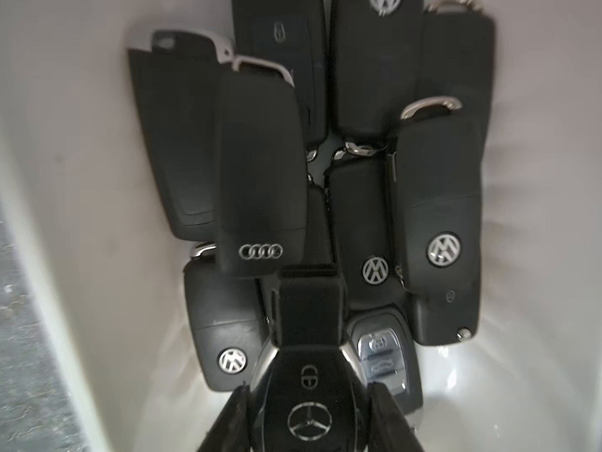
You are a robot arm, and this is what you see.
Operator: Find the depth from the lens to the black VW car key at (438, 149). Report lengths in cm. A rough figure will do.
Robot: 10
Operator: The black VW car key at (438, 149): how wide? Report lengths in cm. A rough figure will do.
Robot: 3
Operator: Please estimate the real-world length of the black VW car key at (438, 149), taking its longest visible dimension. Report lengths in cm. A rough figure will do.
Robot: 10
